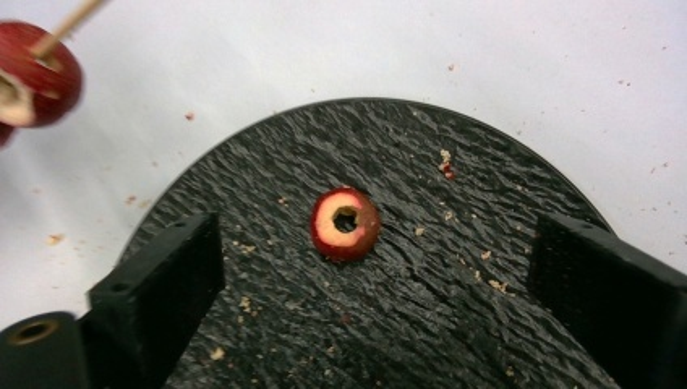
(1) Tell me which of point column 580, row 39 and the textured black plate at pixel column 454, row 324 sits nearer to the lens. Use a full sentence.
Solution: Comparing point column 580, row 39 with the textured black plate at pixel column 454, row 324, the nearer to the camera is the textured black plate at pixel column 454, row 324.
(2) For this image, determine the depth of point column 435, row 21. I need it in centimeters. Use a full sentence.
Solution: Looking through the camera, point column 435, row 21 is about 19.9cm away.
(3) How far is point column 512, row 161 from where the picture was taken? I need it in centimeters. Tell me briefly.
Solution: The depth of point column 512, row 161 is 14.7cm.
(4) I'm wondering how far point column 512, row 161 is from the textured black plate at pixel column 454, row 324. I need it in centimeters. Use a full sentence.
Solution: Point column 512, row 161 lies at a distance from the textured black plate at pixel column 454, row 324 of about 7.1cm.
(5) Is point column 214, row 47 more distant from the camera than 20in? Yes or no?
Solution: No.
